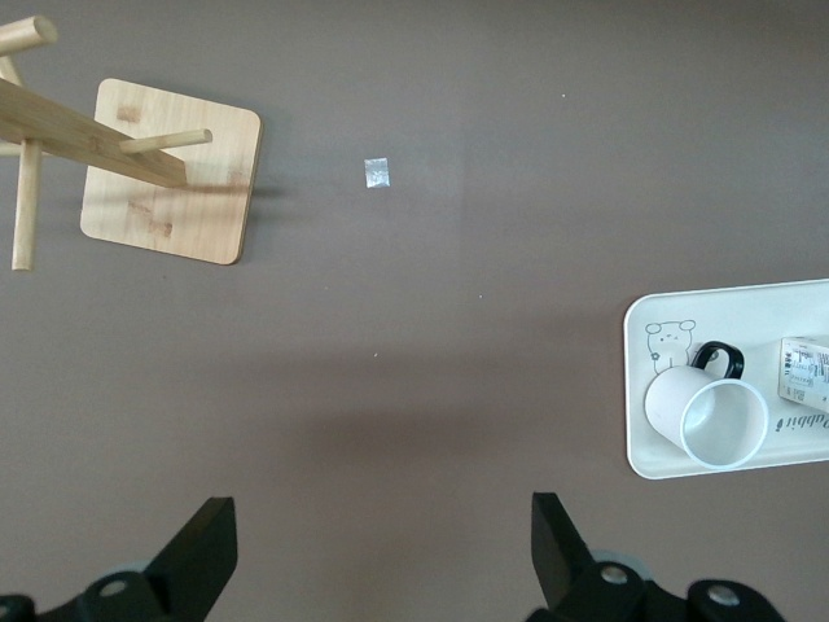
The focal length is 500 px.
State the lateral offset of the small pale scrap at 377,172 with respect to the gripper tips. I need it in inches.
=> 1.3 in to the left
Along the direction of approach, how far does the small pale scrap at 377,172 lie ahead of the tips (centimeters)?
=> Roughly 38.1 cm
